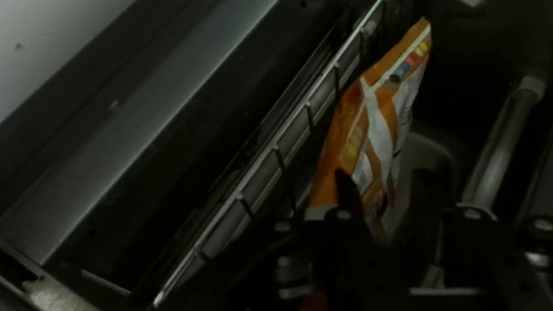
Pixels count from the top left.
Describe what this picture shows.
A dim, tilted view from a gripper camera shows an orange and white packet standing beside a metal wire rack, with dark gripper parts along the bottom edge.
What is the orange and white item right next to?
a metal wire rack
Report the depth value at pixel (337, 130). Report lengths in centimeters. A rough figure will do.
18 centimetres.
Does the popcorn bag at (381, 122) fall at a range of less than 40 centimetres from the camera? (yes/no)
Yes.
Check: the point at (492, 174) nearer than 12 centimetres to camera? (yes/no)
No.
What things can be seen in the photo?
An orange and white packet, a metal wire rack, a rounded metal bar and dark gripper parts are in view.
distance from the point at (492, 174) to the popcorn bag at (381, 122), in centimeters? A rough figure will do.
11 centimetres.
